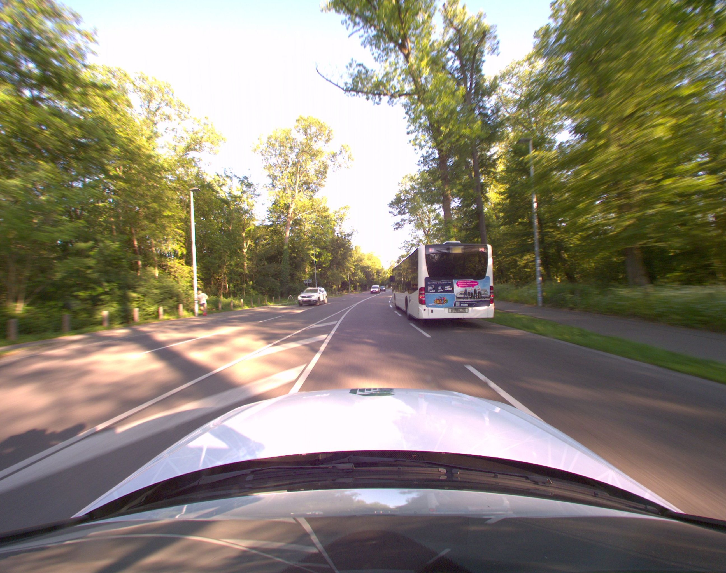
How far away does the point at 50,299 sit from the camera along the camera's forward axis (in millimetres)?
13537

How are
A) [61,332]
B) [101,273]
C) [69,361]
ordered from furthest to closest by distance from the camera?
1. [101,273]
2. [61,332]
3. [69,361]

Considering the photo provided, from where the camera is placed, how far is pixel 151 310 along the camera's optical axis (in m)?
16.4

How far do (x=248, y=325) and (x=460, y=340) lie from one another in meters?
9.03

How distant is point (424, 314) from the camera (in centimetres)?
841

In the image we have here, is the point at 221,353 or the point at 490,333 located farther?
the point at 490,333

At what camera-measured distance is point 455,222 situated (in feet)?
58.6

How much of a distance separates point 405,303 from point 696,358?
8824 millimetres

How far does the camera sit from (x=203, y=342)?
8233 mm

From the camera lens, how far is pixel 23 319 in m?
11.0

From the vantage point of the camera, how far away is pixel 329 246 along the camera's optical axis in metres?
62.2

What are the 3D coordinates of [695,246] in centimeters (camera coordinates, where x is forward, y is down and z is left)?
(1311, -184, -1579)

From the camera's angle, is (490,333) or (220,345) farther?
(490,333)

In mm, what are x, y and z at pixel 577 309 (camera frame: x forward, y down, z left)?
(11450, 1044, -8835)

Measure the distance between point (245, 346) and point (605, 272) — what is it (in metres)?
21.8

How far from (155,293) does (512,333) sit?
19.2 metres

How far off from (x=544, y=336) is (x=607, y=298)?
4653 millimetres

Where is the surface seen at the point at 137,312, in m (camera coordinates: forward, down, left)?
(14.91, 1.51, 12.65)

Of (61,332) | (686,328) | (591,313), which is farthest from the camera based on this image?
(61,332)

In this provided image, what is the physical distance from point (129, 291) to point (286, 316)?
27.8 ft

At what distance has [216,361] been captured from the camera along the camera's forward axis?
5.97 meters

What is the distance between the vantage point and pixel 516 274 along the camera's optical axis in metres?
38.8

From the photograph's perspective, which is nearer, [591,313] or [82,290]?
[591,313]
